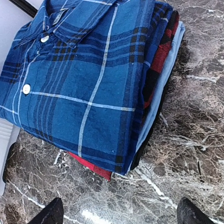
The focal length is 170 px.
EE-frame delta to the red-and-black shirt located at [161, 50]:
Right: 0.05 m, then up: 0.08 m, then forward: 0.14 m.
